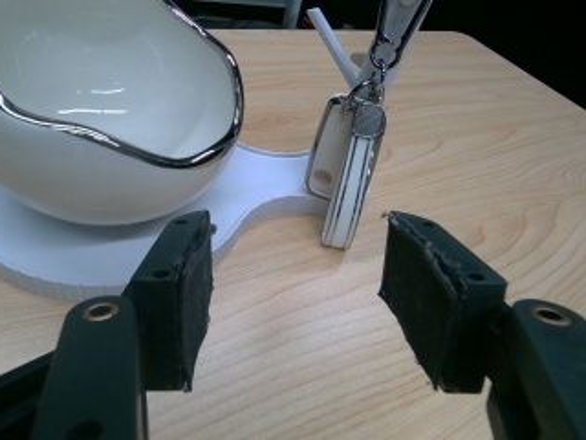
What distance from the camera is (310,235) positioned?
26.3cm

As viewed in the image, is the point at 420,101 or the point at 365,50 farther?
the point at 365,50

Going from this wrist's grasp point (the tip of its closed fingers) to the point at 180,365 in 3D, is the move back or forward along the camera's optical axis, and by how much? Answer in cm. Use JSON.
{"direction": "back", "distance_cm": 3.9}

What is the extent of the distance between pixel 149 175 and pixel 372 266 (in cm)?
15.3

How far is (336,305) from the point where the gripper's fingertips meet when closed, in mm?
126

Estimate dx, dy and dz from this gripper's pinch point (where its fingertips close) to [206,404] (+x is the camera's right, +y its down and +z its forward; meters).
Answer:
(-0.039, 0.075, 0.061)

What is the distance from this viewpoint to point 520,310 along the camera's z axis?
7.0 centimetres

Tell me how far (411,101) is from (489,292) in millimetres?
393

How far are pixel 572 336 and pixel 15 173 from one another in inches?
7.21

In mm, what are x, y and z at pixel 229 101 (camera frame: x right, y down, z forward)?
(-35, -65, 217)

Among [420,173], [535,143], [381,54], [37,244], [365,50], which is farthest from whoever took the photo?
[365,50]

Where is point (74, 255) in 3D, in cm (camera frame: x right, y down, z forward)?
(-11.1, 1.8, 19.3)

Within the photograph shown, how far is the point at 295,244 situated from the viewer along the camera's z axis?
0.832ft

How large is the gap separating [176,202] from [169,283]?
0.126 meters

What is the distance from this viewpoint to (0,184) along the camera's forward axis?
163mm

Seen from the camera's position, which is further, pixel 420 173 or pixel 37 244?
pixel 420 173

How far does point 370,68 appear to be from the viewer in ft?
0.719

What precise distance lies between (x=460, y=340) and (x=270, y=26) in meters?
2.364

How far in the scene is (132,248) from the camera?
0.671 ft

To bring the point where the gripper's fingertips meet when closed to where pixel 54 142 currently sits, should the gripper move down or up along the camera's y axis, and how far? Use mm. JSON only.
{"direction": "up", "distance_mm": 37}

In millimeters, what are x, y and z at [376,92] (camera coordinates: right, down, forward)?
(45, -69, 220)

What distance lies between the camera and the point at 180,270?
7.5cm

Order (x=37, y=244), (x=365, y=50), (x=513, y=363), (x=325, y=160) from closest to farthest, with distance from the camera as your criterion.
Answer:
(x=513, y=363), (x=37, y=244), (x=325, y=160), (x=365, y=50)

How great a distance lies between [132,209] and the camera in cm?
17.6

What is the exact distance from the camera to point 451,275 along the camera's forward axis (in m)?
0.078

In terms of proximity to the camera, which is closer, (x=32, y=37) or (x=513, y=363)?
(x=513, y=363)

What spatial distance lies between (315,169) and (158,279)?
195mm
